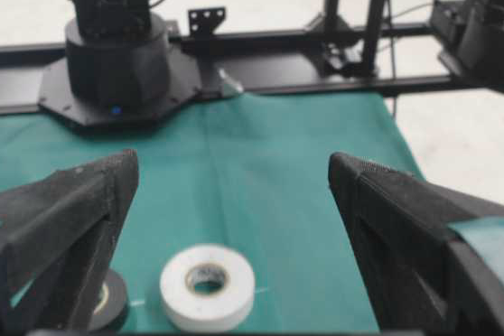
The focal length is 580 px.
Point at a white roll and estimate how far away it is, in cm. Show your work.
Pixel: (195, 311)
Edge pixels: (160, 289), (254, 289)
Size in pixels = 254 - 160 = 94 px
Physical size ≈ 7.6 cm
Depth = focal length * physical size / size in pixels = 580 * 7.6 / 94 = 46.9 cm
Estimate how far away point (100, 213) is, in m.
0.133
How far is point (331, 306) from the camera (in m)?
0.484
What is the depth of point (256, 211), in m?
0.576
